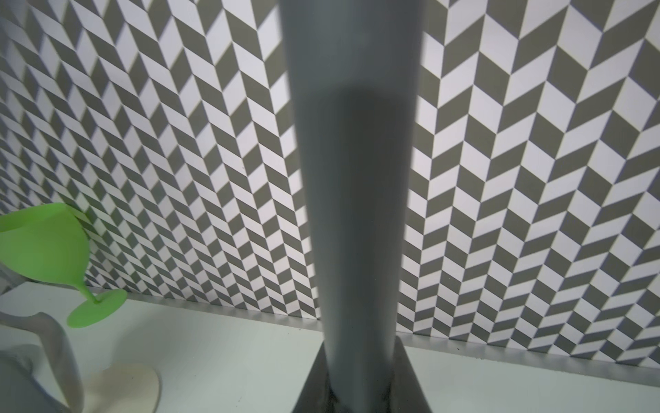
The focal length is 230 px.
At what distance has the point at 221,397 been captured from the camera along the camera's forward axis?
27.4 centimetres

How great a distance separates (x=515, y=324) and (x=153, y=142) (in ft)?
1.57

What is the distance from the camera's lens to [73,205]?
34.9 centimetres

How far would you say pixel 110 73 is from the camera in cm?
24.1

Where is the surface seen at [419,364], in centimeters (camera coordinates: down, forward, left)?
(18.0, 29.4, -10.2)

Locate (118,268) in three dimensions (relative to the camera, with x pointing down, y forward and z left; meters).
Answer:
(0.091, 0.405, 0.389)

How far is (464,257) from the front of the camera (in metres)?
0.25

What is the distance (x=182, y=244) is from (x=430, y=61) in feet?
1.25

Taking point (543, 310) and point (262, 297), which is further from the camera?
point (262, 297)

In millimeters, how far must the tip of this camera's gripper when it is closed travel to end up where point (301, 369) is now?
251

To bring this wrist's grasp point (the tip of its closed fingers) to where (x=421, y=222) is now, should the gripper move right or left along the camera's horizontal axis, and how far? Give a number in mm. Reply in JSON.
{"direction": "right", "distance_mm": 81}

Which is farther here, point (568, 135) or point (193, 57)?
point (193, 57)

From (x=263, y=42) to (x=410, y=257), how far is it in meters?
0.24

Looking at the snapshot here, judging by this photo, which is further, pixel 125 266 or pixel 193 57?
pixel 125 266

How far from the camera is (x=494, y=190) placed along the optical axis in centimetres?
21.4

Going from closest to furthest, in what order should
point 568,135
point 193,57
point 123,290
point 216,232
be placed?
point 568,135
point 193,57
point 216,232
point 123,290

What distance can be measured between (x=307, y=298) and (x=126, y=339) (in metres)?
0.28

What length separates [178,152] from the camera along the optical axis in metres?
0.27

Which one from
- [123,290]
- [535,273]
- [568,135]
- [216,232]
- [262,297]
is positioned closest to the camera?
[568,135]

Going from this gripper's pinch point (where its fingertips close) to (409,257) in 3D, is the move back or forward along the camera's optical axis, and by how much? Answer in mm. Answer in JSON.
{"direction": "forward", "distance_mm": 172}

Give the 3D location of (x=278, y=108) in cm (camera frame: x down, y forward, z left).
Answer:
(-9.3, 22.2, 5.8)

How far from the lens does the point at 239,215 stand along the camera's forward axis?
0.29 m

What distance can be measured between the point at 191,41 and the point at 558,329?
483mm

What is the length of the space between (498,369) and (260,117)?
0.39 meters

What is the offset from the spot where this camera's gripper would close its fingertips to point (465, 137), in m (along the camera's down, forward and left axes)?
(-0.111, 0.103, -0.103)

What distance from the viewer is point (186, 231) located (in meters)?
0.33

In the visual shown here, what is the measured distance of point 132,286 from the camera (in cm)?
42.4
